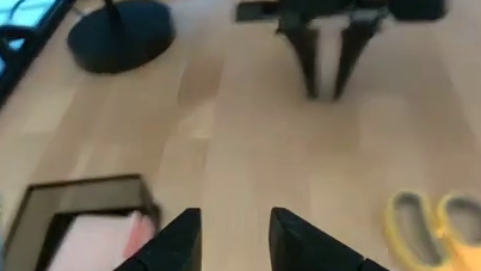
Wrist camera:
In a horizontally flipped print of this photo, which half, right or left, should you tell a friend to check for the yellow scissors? Left.
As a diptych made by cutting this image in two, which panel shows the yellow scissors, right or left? Right.
